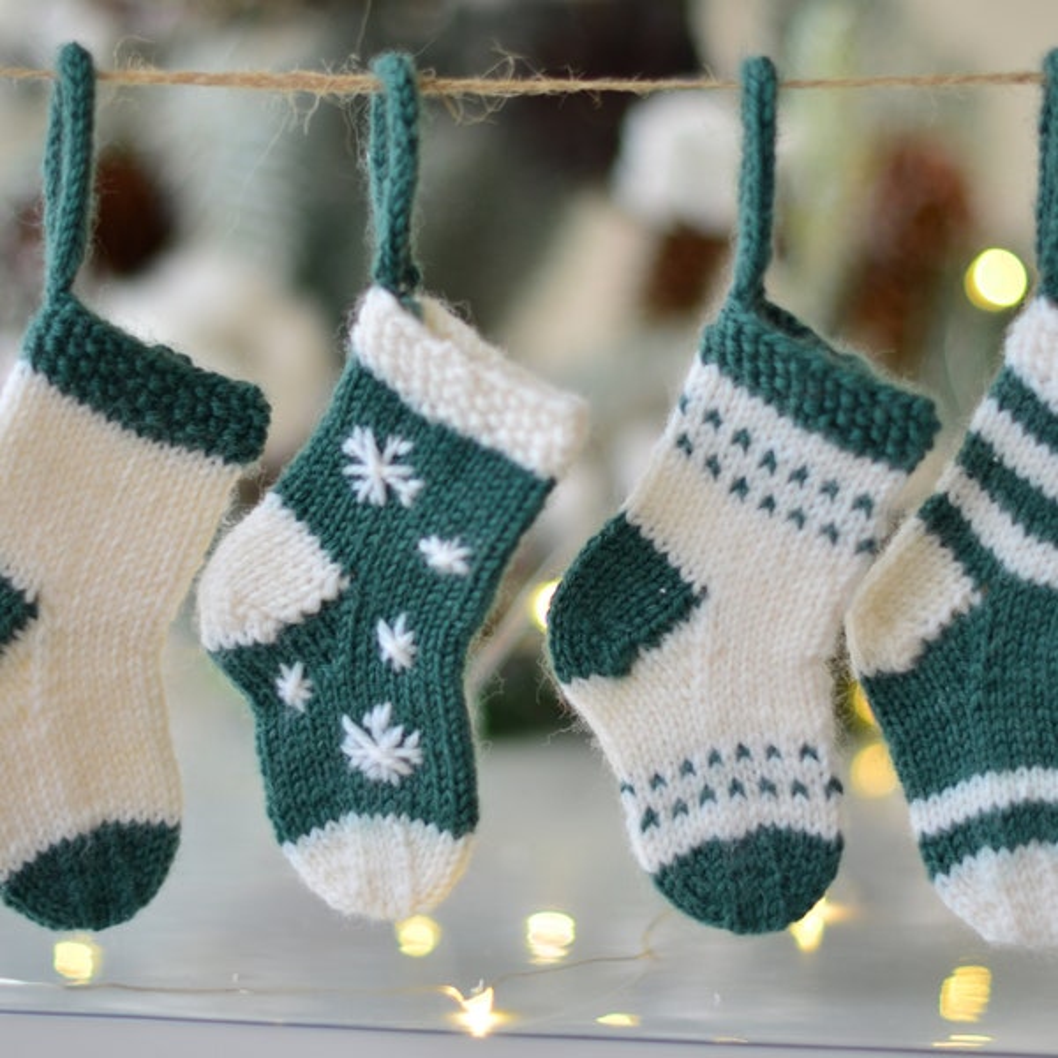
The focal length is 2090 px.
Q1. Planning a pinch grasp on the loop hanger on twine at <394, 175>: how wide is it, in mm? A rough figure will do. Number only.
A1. 9

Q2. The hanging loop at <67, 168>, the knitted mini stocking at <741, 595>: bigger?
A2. knitted mini stocking

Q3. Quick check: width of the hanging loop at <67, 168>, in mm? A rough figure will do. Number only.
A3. 9

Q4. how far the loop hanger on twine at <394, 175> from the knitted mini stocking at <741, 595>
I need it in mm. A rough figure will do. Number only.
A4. 106

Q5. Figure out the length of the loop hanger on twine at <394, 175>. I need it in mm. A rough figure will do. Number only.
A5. 47

